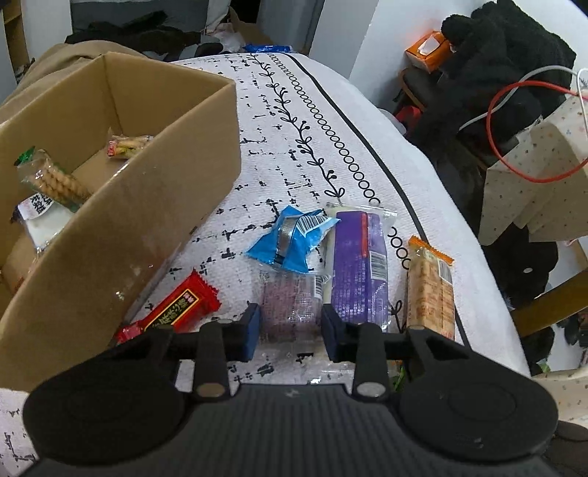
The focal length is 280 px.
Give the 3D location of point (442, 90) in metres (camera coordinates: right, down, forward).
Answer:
(0.371, -0.379, 0.519)

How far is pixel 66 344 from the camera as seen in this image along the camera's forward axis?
0.288 ft

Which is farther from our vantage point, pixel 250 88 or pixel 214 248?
pixel 250 88

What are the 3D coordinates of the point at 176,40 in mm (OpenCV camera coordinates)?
(-548, -971, 946)

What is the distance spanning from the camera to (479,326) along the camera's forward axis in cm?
20.2

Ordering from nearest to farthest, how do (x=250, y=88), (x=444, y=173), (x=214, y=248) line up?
(x=214, y=248) < (x=250, y=88) < (x=444, y=173)

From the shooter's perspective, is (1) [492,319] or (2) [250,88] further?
(2) [250,88]

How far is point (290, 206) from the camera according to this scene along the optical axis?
0.202 metres

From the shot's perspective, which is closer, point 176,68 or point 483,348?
point 176,68

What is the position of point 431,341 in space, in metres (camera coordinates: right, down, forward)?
(0.049, 0.033, 0.081)

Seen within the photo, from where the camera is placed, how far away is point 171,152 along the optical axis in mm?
112

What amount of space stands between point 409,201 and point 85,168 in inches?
12.13

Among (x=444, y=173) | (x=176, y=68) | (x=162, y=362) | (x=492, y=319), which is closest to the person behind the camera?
(x=162, y=362)

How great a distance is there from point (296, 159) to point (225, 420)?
0.777 ft

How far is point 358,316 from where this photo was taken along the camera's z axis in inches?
6.38

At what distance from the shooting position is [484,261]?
0.801 ft

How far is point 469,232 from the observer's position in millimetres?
251

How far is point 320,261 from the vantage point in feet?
0.625

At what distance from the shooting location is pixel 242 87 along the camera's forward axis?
294mm

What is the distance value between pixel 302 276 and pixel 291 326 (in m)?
0.032

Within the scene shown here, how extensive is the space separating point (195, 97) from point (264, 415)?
0.569 feet

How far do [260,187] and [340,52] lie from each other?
698 mm

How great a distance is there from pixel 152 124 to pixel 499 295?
374mm
